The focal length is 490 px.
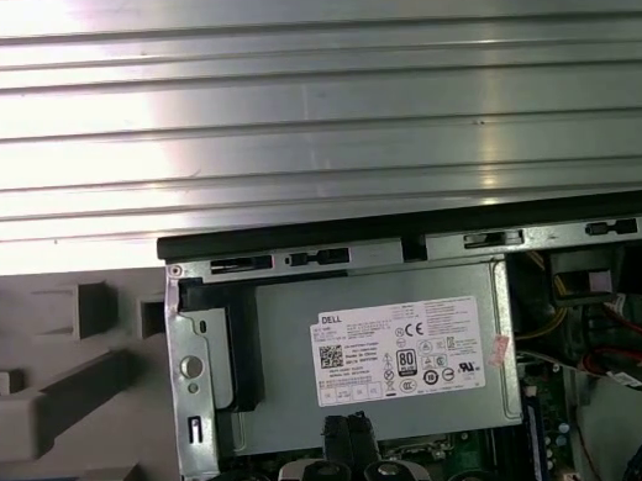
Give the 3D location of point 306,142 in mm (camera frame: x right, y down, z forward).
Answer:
(-11, -78, 388)

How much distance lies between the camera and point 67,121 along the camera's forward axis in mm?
383

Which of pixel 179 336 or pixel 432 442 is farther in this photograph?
pixel 432 442

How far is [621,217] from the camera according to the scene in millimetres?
219

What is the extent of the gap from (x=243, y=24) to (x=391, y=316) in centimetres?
28.2

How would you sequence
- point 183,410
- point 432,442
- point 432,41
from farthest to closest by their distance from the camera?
point 432,41
point 432,442
point 183,410

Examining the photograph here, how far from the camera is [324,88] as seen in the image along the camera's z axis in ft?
1.279

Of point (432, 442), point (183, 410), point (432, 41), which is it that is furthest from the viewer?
point (432, 41)

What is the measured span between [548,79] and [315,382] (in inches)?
12.70

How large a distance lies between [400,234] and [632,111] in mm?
304

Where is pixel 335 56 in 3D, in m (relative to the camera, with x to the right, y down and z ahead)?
(0.011, -0.148, 0.391)

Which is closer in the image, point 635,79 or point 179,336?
point 179,336

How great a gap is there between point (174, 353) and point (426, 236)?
12.0 cm

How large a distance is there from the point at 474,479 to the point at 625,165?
0.376 meters

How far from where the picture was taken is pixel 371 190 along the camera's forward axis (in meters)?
0.388

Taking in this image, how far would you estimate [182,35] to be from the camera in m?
0.388

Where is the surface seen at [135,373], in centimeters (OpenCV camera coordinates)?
(-14.1, 10.1, 36.9)

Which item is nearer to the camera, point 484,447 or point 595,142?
point 484,447

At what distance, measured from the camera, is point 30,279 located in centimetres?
37.0

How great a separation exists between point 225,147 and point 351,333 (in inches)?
8.60

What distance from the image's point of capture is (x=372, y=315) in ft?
0.734

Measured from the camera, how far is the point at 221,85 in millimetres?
387

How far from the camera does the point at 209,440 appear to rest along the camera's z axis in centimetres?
20.6
